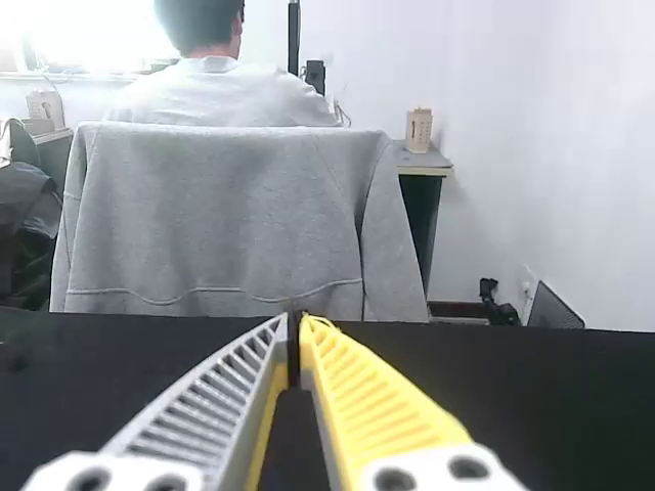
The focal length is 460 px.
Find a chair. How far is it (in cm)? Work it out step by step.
Pixel: (225, 216)
Endpoints: (62, 216), (409, 226)
Apparent span = √((409 - 62)² + (226 - 216)²) = 347 px
Real span ≈ 55.1 cm
Depth = focal length · real span / apparent span = 460 · 55.1 / 347 = 73.0 cm
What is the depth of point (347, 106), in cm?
201.2
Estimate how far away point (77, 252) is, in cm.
69.1
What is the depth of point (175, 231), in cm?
72.1
